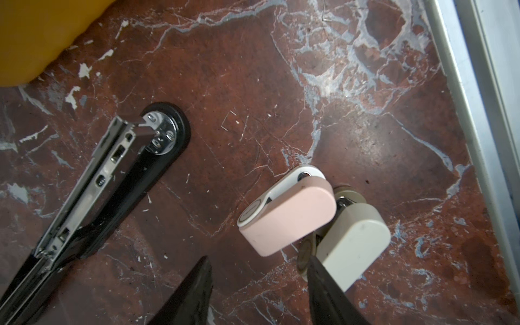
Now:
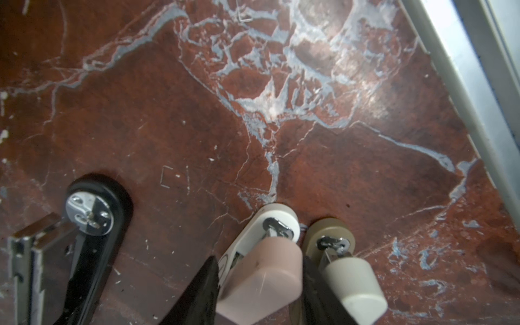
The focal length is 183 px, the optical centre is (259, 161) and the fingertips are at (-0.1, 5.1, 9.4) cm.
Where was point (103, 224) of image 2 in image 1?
[164, 145]
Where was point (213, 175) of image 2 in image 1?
[266, 129]
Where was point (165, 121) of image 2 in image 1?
[243, 76]
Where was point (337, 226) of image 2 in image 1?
[355, 191]
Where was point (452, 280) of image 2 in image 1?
[438, 273]
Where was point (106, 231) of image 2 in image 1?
[163, 152]
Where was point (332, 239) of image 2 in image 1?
[349, 201]
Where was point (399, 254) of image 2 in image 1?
[399, 236]
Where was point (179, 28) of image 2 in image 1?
[278, 13]
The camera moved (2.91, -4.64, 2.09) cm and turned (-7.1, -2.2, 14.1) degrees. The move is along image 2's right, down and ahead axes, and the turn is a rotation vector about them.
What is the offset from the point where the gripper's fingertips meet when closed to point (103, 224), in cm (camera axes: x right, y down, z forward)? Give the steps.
Match in image 1: (164, 145)
Lens distortion: small
Corrected for the turn = (164, 145) rotated by (7.1, 2.2, -14.1) degrees = (168, 145)
Disparity in y = 145 - 224 = -79 px
Pixels from centre = 145 - 161 = -16 px
Depth = (focal length * move down - pixels from centre * move ahead) / disparity = (183 * (-4.64) - (-16) * 2.09) / (-79) = (-849.12 - (-33.44)) / (-79) = -815.68 / (-79) = 10.3 cm
Right of the camera ~ -8.8 cm
Down from the camera ~ 3.3 cm
Offset = (right, down, depth) - fingertips = (-8.8, 3.3, 10.3) - (-0.1, 5.1, 9.4) = (-8.7, -1.8, 0.9) cm
Is that point where the fingertips would close? no
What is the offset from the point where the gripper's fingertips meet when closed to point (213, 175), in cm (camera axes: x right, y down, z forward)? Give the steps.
Match in image 1: (266, 129)
Lens distortion: small
Corrected for the turn = (266, 129) rotated by (7.1, 2.2, -14.1) degrees = (262, 103)
Disparity in y = 103 - 175 = -72 px
Pixels from centre = 103 - 161 = -58 px
Depth = (focal length * move down - pixels from centre * move ahead) / disparity = (183 * (-4.64) - (-58) * 2.09) / (-72) = (-849.12 - (-121.22)) / (-72) = -727.9 / (-72) = 10.1 cm
Right of the camera = (x - centre x) * depth / focal length = (213 - 259) * 10.1 / 183 = -2.5 cm
Down from the camera = (y - centre y) * depth / focal length = (175 - 161) * 10.1 / 183 = 0.8 cm
Offset = (right, down, depth) - fingertips = (-2.5, 0.8, 10.1) - (-0.1, 5.1, 9.4) = (-2.4, -4.3, 0.7) cm
Is that point where the fingertips would close? no
